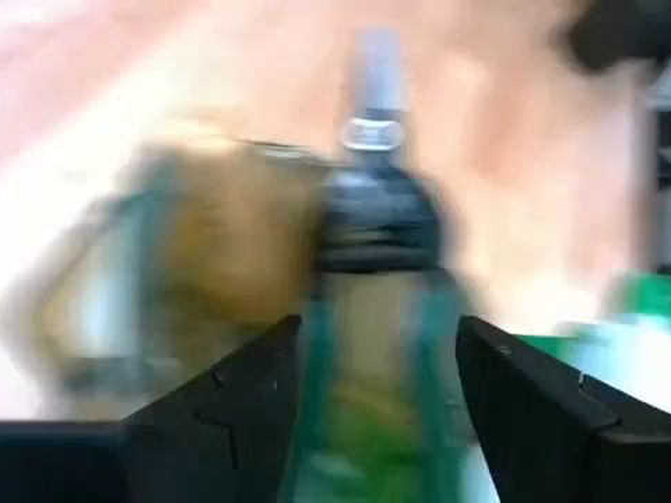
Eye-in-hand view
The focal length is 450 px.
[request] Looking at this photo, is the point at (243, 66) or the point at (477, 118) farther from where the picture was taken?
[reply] The point at (477, 118)
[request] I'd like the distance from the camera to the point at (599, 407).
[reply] Approximately 6.3 cm
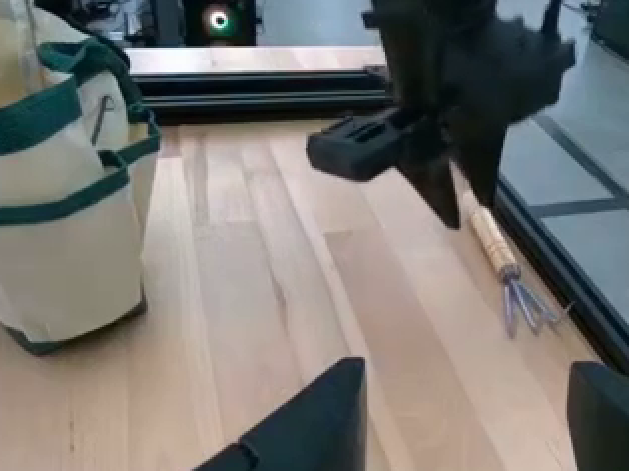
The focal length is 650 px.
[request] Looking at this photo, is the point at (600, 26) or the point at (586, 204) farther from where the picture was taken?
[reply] The point at (600, 26)
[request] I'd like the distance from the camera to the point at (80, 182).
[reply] Approximately 33.4 cm
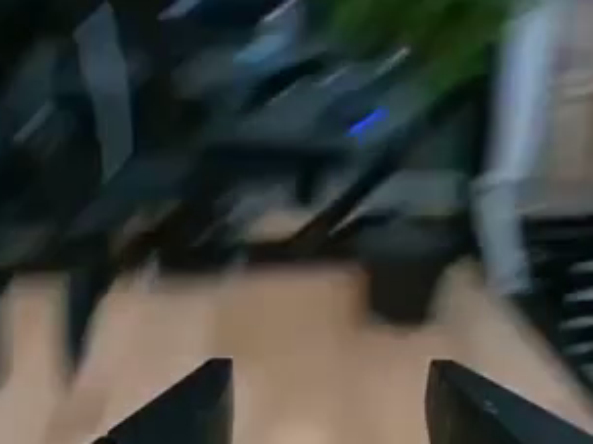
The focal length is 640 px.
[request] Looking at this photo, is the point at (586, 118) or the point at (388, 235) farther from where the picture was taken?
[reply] The point at (586, 118)
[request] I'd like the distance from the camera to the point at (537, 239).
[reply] Approximately 84.9 cm
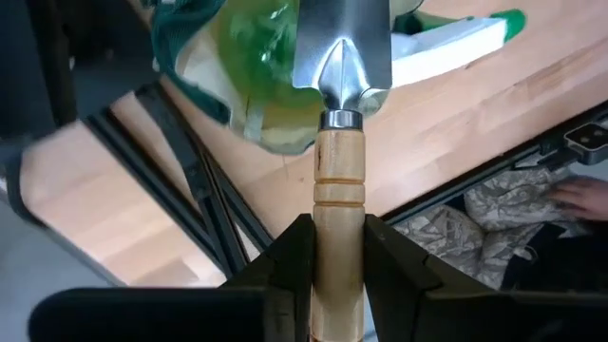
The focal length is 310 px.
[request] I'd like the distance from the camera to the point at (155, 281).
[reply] Approximately 40.2 cm
